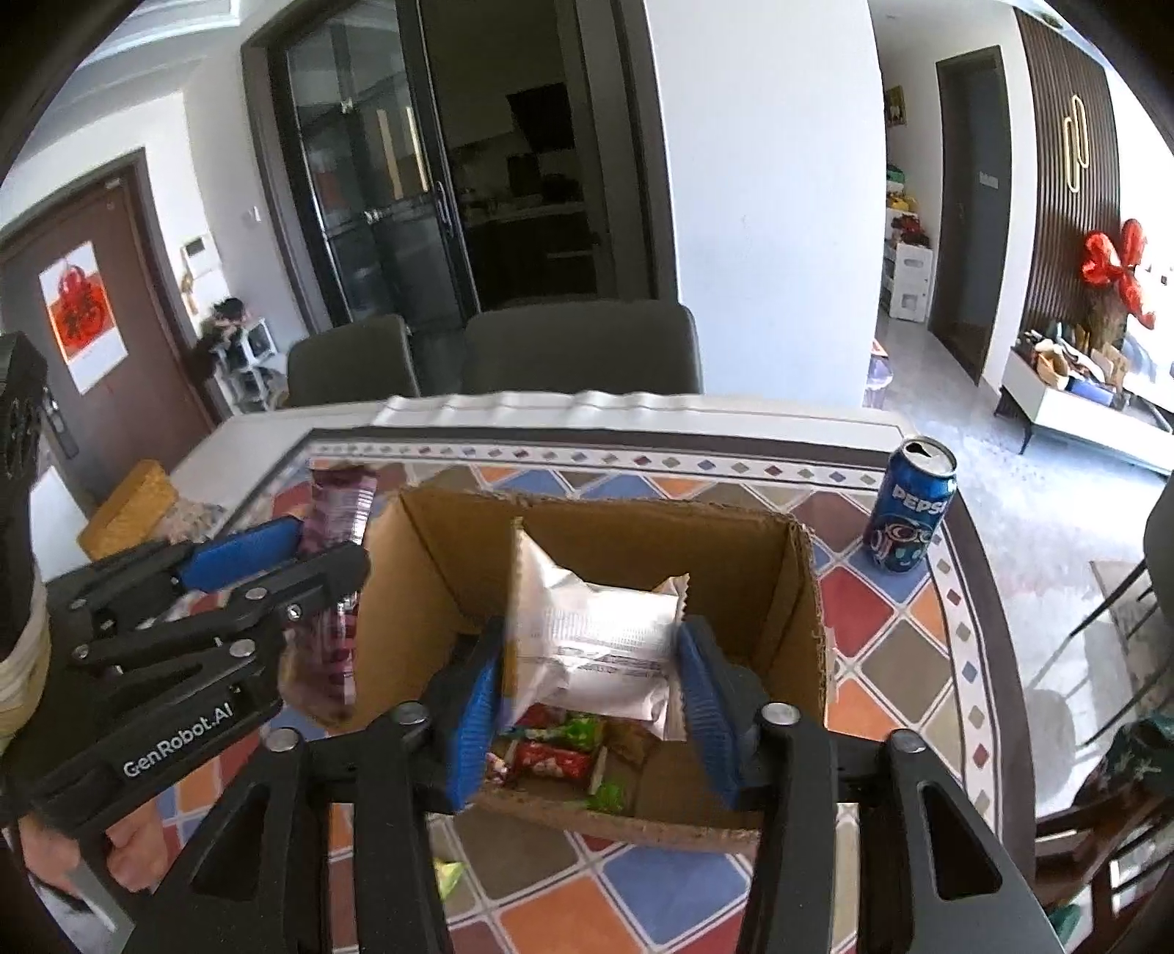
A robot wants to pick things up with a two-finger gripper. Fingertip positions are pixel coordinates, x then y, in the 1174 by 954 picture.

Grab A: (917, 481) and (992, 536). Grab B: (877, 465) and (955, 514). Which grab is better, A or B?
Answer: B

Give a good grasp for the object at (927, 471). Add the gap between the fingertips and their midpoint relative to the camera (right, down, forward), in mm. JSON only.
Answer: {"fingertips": [[875, 466], [960, 508]], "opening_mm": 84, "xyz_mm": [260, -16, 296]}

